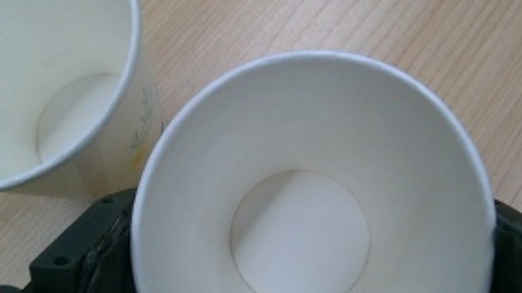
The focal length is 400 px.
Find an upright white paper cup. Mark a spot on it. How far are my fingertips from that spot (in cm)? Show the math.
Where the fingertips would meet: pixel (287, 214), depth ≈ 11.2 cm
Upright white paper cup: pixel (304, 235), depth ≈ 13.6 cm
Ahead = object depth - fingertip depth = 13.6 - 11.2 = 2.4 cm
Right of the fingertips ≈ 0.8 cm
Down from the fingertips ≈ 0.8 cm
Straight-line distance = sqrt(ahead^2 + right^2 + down^2) = sqrt(2.4^2 + 0.8^2 + 0.8^2) = 2.7 cm
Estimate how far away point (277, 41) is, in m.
0.17
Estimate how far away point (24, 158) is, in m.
0.15
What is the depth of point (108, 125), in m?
0.09
